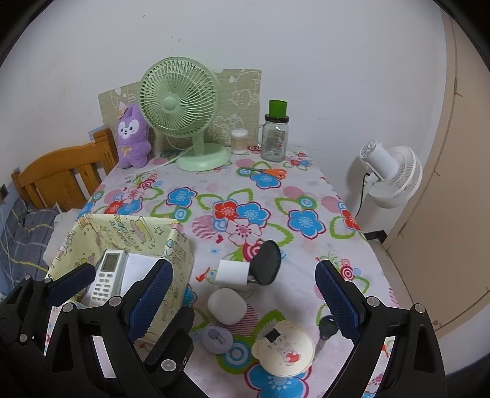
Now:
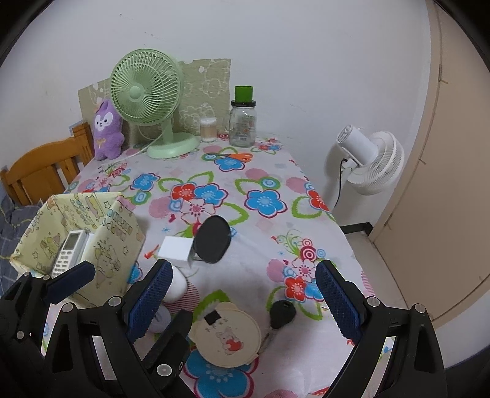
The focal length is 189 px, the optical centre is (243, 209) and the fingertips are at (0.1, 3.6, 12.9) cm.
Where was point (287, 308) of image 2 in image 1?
[333, 322]
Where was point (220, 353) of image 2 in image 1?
[281, 366]
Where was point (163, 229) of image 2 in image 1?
[211, 250]
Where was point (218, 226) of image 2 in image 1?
[270, 250]
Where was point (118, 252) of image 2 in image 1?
[177, 281]
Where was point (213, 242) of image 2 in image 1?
[266, 265]
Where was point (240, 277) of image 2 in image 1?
[291, 296]
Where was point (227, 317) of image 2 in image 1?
[286, 333]
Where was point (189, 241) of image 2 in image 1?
[246, 265]
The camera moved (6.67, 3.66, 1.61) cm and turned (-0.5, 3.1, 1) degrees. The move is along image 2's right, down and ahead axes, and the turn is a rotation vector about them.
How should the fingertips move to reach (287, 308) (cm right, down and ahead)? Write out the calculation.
In image 1: (333, 322)
Lens distortion: too large to triangulate
Estimated depth ~ 20.8 cm
Right of the camera ~ 5.5 cm
Down from the camera ~ 12.3 cm
Offset = (right, down, depth) - fingertips = (5.5, 12.3, 20.8) - (0.1, 3.6, 12.9) = (5.4, 8.7, 7.9) cm
Would closing now pinch that exact spot? no
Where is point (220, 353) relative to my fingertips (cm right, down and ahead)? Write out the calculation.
In image 1: (281, 366)
Lens distortion: too large to triangulate
Estimated depth ~ 16.1 cm
Right of the camera ~ -2.6 cm
Down from the camera ~ 15.7 cm
Offset = (right, down, depth) - fingertips = (-2.6, 15.7, 16.1) - (0.1, 3.6, 12.9) = (-2.7, 12.1, 3.2) cm
Would closing now pinch that exact spot? no
